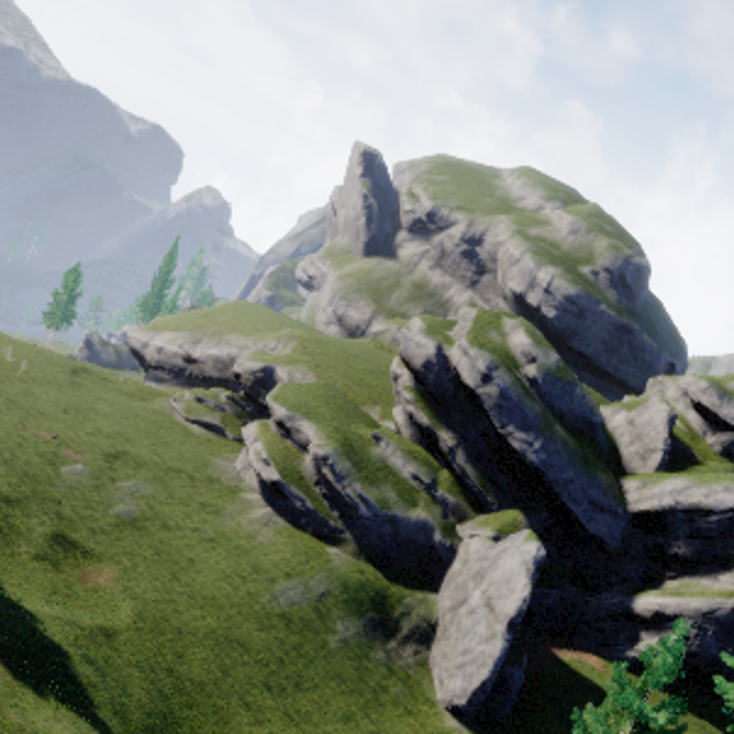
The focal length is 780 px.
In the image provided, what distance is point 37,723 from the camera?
24.8 m

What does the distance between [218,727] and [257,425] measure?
20.3 meters

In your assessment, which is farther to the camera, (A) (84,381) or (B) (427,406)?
(A) (84,381)

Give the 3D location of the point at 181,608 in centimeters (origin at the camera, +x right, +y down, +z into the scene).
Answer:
(-809, 1075, 3587)

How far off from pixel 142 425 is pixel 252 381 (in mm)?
9620

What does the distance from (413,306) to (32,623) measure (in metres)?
50.6

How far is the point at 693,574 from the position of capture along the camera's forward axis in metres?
41.6

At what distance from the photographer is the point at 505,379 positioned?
1788 inches

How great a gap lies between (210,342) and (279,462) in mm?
20138

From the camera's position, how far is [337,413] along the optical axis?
4940cm

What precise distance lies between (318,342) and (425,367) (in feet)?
46.3

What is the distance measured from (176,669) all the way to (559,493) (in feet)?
72.5

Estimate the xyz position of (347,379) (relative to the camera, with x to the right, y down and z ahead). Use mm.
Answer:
(-1183, 883, 56556)

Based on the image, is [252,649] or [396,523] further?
[396,523]

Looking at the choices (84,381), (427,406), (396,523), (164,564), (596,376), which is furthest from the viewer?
(596,376)

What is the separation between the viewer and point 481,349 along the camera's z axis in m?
46.4

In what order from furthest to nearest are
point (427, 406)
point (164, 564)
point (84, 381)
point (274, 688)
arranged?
point (84, 381), point (427, 406), point (164, 564), point (274, 688)

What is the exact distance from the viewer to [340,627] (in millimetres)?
39021

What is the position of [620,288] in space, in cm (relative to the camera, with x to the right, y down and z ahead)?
(2390, -726, 7103)

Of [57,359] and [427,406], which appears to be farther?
[57,359]

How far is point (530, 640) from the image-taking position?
1674 inches

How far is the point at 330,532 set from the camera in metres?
44.1

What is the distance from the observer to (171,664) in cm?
3294
